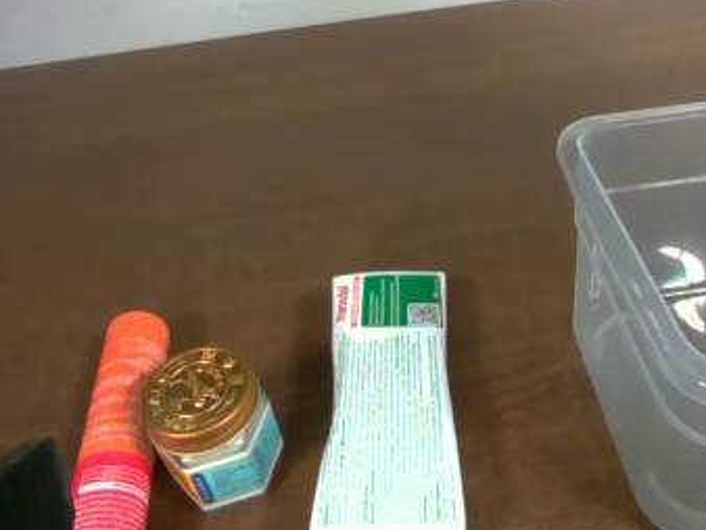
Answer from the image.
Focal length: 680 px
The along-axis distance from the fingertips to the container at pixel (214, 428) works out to 10.6 centimeters.
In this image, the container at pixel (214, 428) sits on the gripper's left.
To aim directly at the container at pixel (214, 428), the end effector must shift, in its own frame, down.
